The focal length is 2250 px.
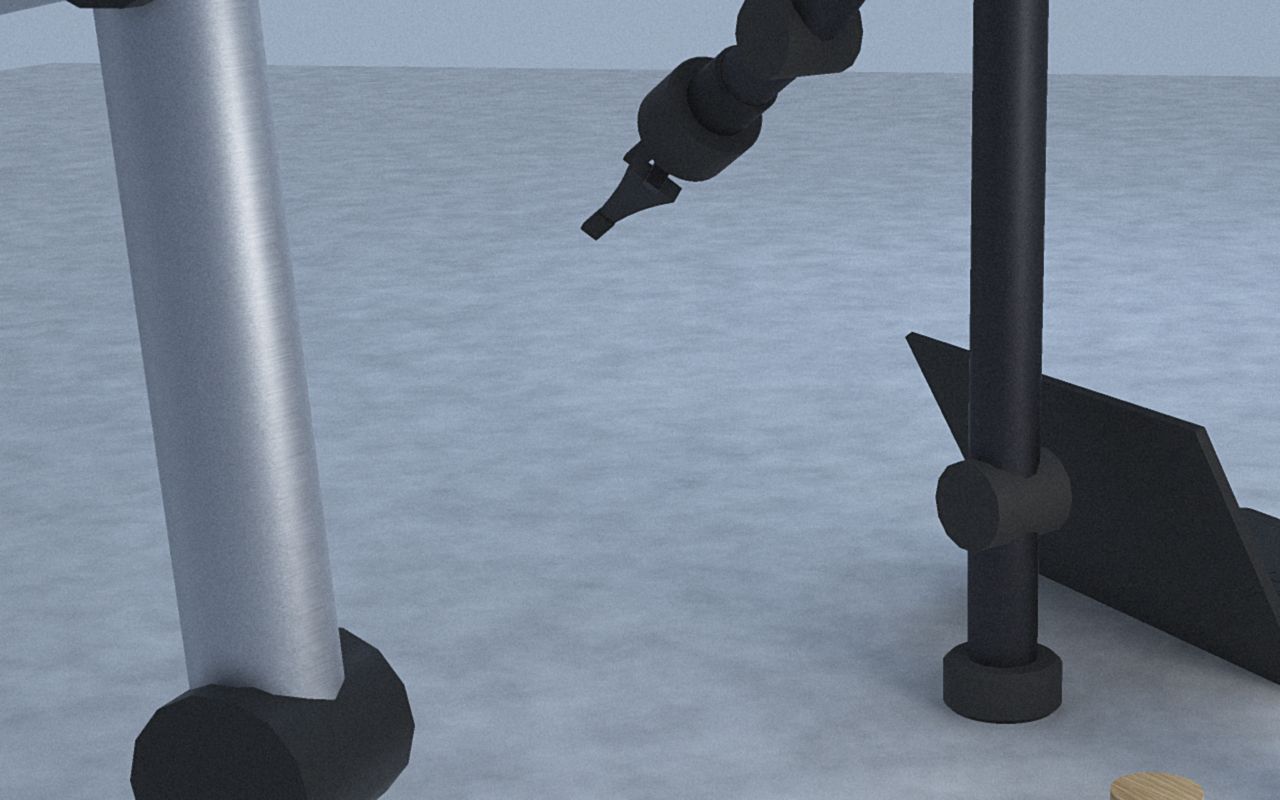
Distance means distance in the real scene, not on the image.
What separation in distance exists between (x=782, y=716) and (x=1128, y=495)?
0.960ft

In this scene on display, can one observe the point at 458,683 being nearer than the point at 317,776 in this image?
No

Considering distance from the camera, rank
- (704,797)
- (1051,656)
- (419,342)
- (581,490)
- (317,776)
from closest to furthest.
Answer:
(317,776) → (704,797) → (1051,656) → (581,490) → (419,342)

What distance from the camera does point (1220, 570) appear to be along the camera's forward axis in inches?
60.30

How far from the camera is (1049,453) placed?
1.507 m

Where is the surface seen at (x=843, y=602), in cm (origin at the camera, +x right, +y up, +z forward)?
(15.9, -15.8, 176.0)

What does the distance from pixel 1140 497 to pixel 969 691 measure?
191 millimetres

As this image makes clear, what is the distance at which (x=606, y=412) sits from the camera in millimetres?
2388

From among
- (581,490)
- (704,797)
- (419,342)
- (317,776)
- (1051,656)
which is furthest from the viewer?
(419,342)

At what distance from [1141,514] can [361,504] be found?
781mm

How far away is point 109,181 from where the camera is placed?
4311 mm

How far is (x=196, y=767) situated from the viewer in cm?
111.0

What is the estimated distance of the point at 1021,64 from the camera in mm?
1413

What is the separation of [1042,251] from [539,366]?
4.001 ft

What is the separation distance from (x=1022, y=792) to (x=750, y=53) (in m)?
0.546

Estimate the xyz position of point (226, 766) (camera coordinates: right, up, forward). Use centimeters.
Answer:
(-20.3, -18.0, 110.3)

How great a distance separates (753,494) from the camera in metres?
2.064

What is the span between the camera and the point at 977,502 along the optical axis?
4.851 ft

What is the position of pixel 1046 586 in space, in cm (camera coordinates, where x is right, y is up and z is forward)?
(32.2, -14.8, 178.2)

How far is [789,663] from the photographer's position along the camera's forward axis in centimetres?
163.1

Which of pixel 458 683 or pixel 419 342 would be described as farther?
pixel 419 342

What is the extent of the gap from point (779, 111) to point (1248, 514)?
10.808 ft

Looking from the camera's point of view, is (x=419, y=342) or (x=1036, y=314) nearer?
(x=1036, y=314)
